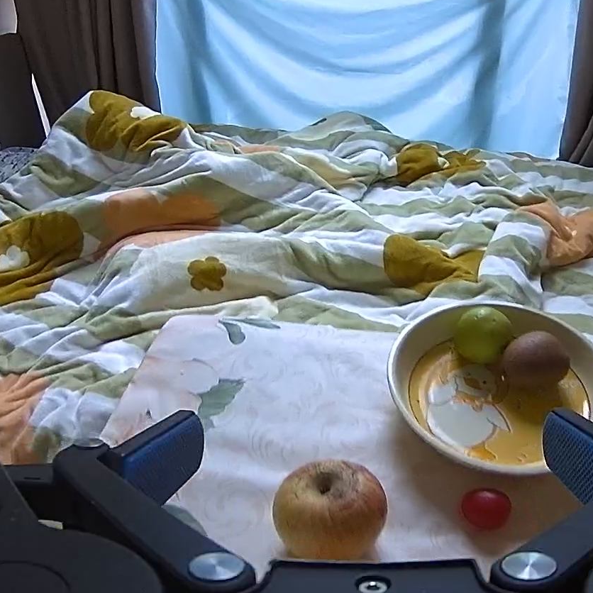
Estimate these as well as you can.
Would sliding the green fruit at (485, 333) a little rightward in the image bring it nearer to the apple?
no
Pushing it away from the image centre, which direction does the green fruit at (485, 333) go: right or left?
right
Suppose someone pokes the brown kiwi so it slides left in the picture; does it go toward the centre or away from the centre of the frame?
toward the centre
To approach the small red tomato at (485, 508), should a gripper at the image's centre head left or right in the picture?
right
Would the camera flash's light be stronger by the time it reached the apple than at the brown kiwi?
yes
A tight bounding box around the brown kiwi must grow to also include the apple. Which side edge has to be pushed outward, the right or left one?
left
